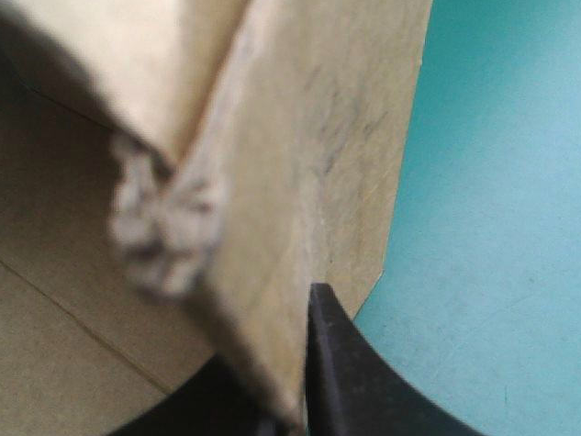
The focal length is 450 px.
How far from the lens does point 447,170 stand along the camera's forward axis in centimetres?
24.6

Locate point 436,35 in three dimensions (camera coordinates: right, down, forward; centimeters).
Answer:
(9.7, -12.2, 29.9)

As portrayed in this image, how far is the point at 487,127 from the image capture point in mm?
256

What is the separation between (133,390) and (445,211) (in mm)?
169

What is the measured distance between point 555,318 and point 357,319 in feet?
0.28

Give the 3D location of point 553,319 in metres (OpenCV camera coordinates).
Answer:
(0.115, 0.044, 0.202)

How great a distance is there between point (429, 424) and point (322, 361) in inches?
0.92

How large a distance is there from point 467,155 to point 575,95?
0.07 metres

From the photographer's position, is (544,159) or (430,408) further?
(544,159)

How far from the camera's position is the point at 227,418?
64 mm

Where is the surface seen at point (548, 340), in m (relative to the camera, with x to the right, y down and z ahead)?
(0.110, 0.052, 0.198)

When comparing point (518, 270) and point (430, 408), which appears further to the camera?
point (518, 270)

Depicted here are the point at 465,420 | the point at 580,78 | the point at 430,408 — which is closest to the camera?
the point at 430,408

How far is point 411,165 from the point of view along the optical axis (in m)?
0.25

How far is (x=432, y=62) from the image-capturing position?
0.942 feet

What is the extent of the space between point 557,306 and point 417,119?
0.12 metres

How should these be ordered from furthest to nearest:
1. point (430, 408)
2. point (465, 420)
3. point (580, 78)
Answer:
1. point (580, 78)
2. point (465, 420)
3. point (430, 408)

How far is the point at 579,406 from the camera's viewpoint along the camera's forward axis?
185 mm

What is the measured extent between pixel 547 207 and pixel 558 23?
0.465ft

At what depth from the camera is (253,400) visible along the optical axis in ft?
0.23

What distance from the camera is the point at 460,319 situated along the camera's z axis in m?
0.21

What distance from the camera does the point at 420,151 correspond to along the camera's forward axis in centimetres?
25.5
